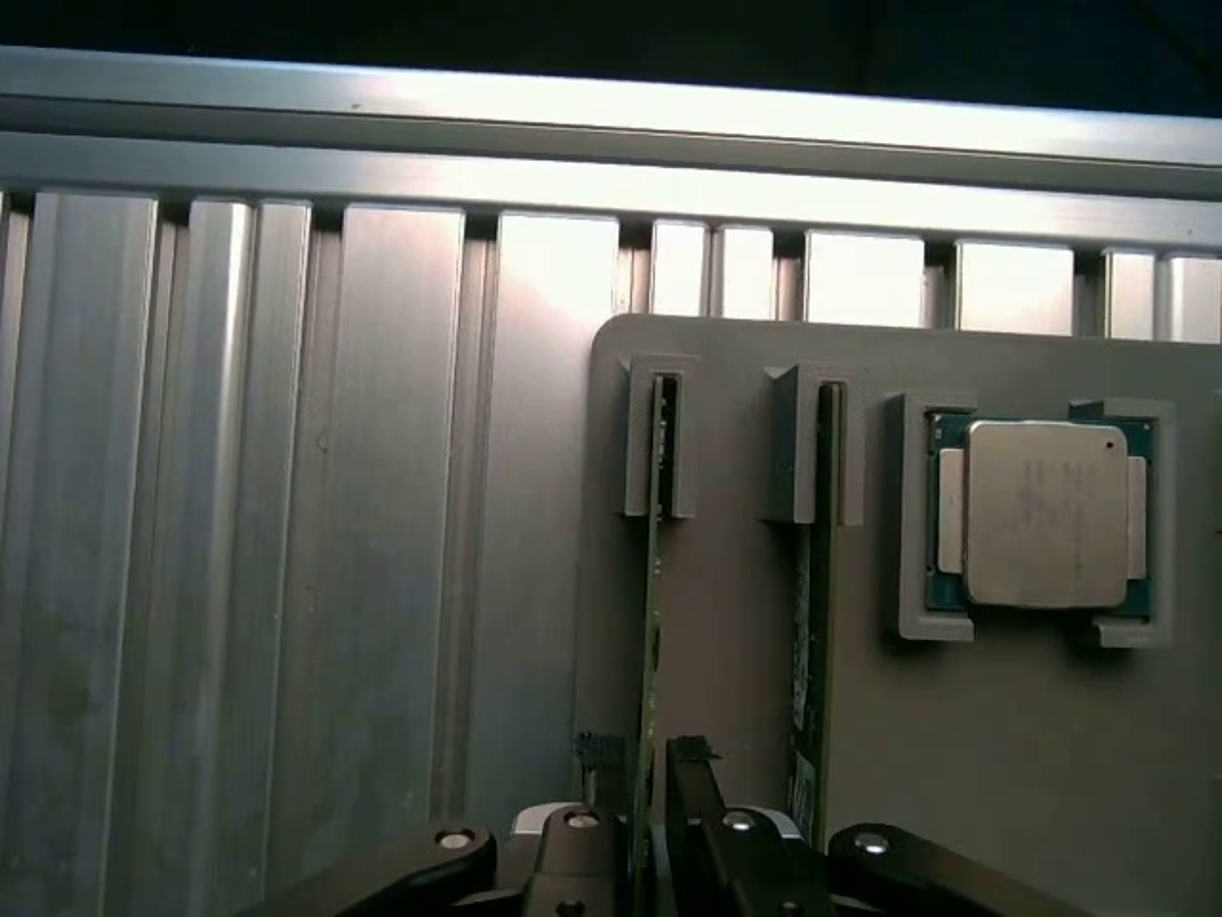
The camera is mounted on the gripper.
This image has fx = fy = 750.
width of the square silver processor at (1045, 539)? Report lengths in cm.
Around 3.7 cm
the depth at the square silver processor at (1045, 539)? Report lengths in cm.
Around 17.0 cm
